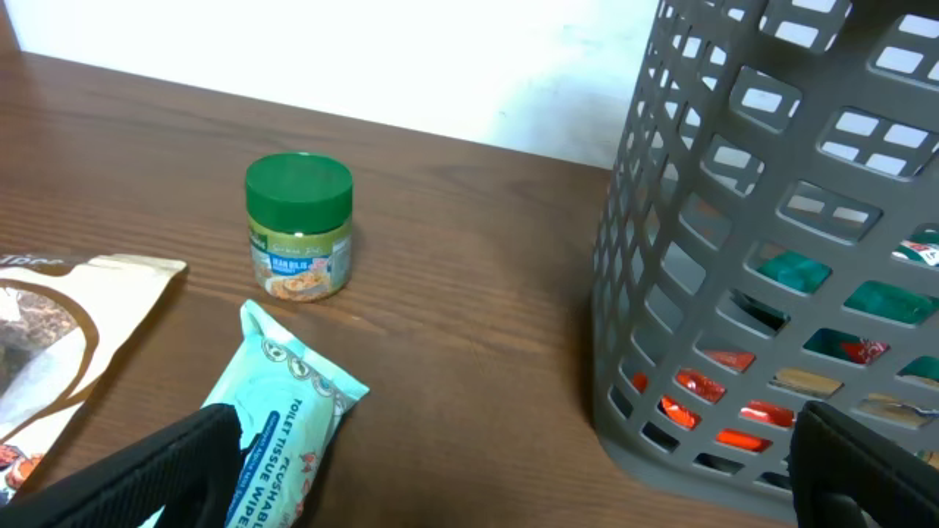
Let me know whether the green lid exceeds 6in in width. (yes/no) No
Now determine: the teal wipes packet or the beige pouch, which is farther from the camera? The beige pouch
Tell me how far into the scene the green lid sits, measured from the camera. 11.5in
